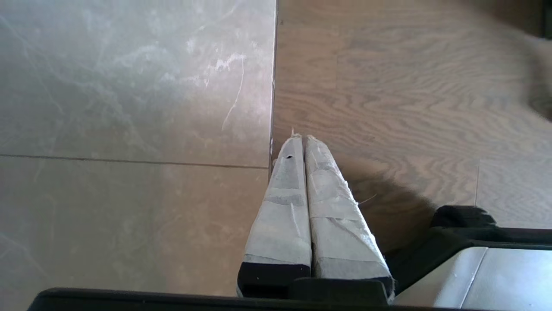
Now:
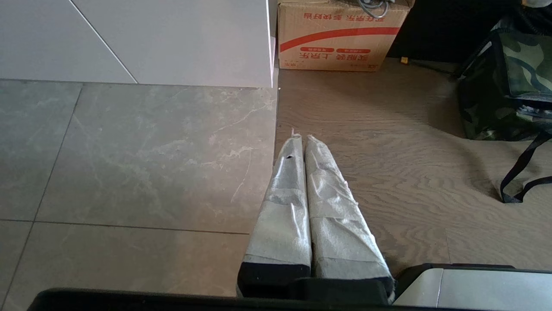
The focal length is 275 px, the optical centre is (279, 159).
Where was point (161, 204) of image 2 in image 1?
[138, 133]
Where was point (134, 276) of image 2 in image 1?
[124, 212]
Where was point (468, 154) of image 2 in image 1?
[537, 62]
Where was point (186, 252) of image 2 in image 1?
[176, 187]
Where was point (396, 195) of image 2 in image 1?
[427, 119]
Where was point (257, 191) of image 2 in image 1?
[253, 115]
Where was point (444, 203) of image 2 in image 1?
[486, 130]
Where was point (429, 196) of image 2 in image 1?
[469, 120]
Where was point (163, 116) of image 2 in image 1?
[119, 10]
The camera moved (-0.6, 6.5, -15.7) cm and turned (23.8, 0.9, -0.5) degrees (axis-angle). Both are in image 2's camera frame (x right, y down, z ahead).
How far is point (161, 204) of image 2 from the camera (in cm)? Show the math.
Same point in image 1: (138, 133)
Lens distortion: small
With the camera's turn undone = (138, 133) rotated by (-23.8, -0.9, 0.5) degrees = (125, 249)
Parallax in y = 249 - 204 = 45 px
Pixels from centre = 249 - 159 = 90 px
Depth = (focal length · move down - pixels from centre · move ahead) / parallax = (275 · 6.5 - 90 · (-15.7)) / 45 = (1787.5 - (-1413)) / 45 = 3200.5 / 45 = 71.1 cm
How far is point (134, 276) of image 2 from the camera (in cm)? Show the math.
Same point in image 1: (124, 212)
Lens distortion: small
With the camera's turn undone = (124, 212) rotated by (-23.8, -0.9, 0.5) degrees = (86, 349)
Parallax in y = 349 - 276 = 73 px
Pixels from centre = 349 - 159 = 190 px
Depth = (focal length · move down - pixels from centre · move ahead) / parallax = (275 · 6.5 - 190 · (-15.7)) / 73 = (1787.5 - (-2983)) / 73 = 4770.5 / 73 = 65.3 cm
